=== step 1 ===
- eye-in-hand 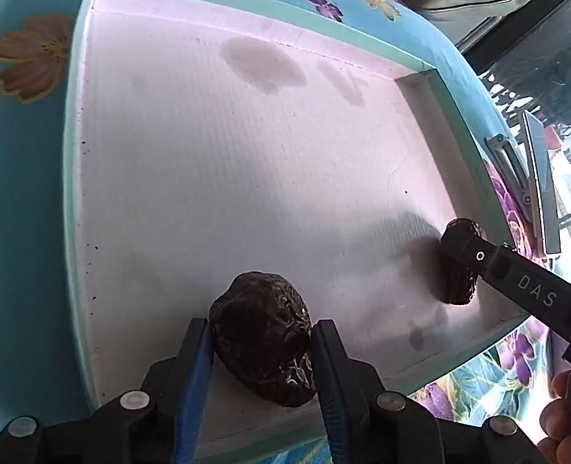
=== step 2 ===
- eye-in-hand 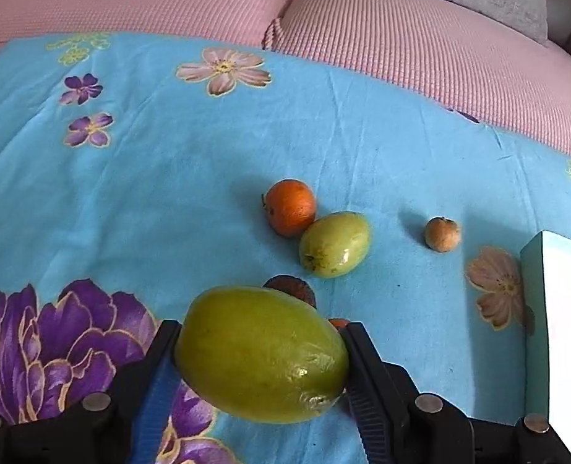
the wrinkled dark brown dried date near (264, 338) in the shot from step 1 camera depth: 114 mm
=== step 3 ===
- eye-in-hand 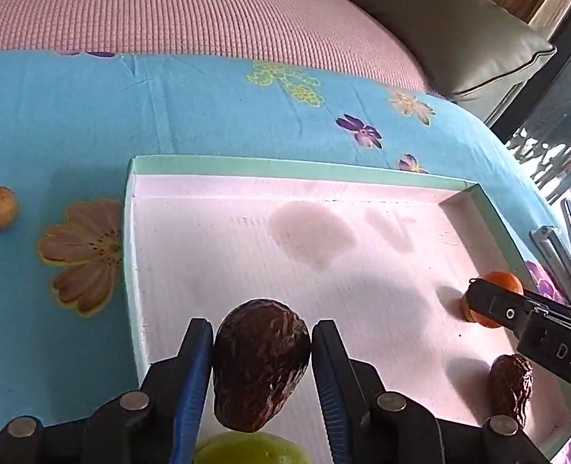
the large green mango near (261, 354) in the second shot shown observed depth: 91 mm
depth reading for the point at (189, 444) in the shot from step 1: 75 mm
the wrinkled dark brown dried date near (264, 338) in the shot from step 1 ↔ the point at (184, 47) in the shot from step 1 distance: 164 mm
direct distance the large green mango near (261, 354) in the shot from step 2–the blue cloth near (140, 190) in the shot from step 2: 185 mm
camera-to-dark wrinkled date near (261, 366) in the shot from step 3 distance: 108 mm
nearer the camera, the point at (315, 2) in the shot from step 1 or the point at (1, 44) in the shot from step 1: the point at (1, 44) in the shot from step 1
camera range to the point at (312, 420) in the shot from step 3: 165 mm
